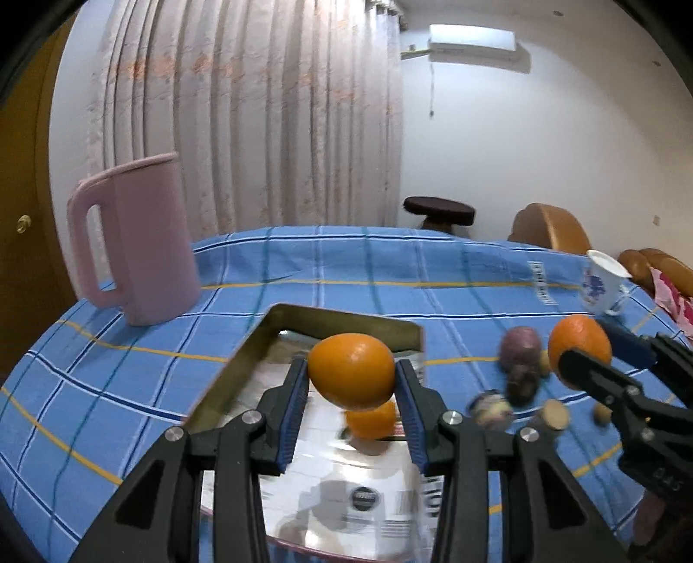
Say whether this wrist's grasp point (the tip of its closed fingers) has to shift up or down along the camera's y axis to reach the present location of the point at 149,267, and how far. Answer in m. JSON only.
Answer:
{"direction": "up", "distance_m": 0.073}

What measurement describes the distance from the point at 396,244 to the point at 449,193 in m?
2.34

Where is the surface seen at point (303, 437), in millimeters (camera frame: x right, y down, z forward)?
(-35, 105, 180)

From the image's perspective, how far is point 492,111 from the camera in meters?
1.75

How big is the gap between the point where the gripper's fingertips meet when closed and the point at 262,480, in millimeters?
108

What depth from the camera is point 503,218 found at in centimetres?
221.3

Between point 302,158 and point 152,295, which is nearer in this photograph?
point 152,295

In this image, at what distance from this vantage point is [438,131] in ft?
6.80

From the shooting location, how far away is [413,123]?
2.12m

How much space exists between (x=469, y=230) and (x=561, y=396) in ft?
8.38

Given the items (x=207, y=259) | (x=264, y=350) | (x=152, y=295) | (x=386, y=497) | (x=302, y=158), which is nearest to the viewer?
(x=386, y=497)

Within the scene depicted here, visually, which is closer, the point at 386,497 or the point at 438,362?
the point at 386,497

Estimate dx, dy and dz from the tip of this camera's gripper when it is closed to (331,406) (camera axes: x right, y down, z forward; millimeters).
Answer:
(-15, 54, 77)

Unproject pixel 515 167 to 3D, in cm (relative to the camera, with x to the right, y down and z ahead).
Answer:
(156.8, -123.7, 192.3)

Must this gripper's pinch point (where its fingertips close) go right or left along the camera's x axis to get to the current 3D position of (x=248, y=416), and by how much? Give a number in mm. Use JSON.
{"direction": "left", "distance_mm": 32}

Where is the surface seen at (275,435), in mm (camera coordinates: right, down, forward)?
(-22, 41, 71)

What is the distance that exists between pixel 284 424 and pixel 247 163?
49.20 inches

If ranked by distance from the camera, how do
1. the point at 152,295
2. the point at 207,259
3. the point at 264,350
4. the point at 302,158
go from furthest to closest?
the point at 302,158
the point at 207,259
the point at 152,295
the point at 264,350

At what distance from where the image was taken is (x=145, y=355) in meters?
0.23

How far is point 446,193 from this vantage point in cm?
235.6

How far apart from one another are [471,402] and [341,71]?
73.33 inches

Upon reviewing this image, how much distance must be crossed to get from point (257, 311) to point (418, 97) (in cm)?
266.1

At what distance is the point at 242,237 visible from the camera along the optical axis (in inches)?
16.09

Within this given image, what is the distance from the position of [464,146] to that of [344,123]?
1.30 meters

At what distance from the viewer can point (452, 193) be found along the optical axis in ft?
7.64

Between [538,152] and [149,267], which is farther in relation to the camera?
[538,152]

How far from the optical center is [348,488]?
0.15 m
